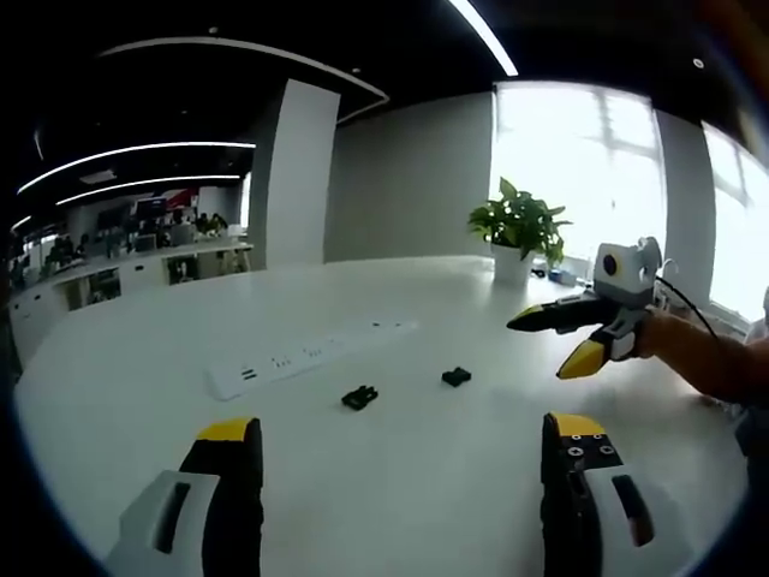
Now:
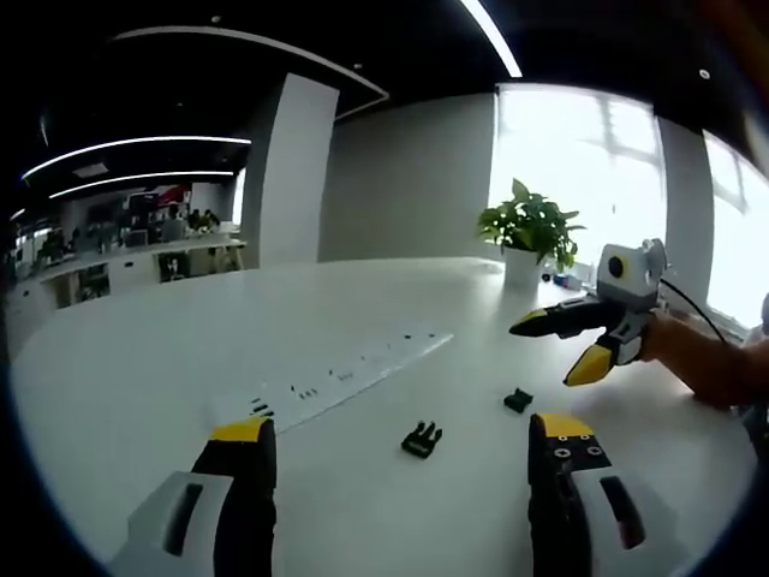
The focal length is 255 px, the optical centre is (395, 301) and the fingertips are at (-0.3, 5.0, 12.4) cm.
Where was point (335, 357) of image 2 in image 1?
[332, 348]
